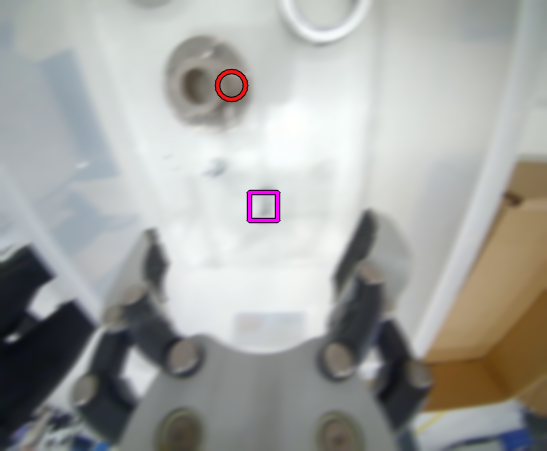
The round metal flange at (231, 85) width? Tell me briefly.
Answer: It's about 5.7 centimetres across.
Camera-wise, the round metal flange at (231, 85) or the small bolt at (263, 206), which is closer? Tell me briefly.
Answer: The round metal flange, by the look of it.
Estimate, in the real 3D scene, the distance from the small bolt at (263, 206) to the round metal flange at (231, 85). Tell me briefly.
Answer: ~8.7 centimetres
